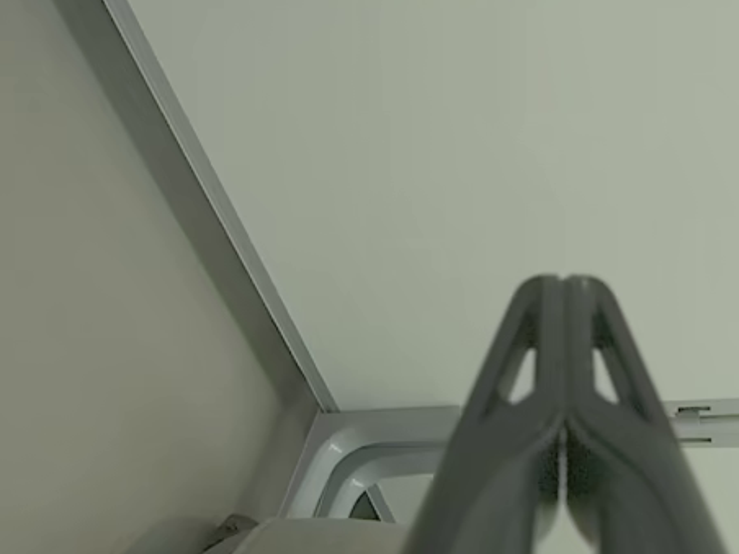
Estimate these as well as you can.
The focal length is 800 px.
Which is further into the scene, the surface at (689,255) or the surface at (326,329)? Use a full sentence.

Of the two, the surface at (689,255) and the surface at (326,329), the farther is the surface at (326,329).

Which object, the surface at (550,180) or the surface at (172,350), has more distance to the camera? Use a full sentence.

From the camera's viewpoint, the farther of the surface at (550,180) and the surface at (172,350) is the surface at (172,350).

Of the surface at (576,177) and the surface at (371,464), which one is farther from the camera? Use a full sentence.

When the surface at (371,464) and the surface at (576,177) are compared by camera distance, the farther is the surface at (371,464).

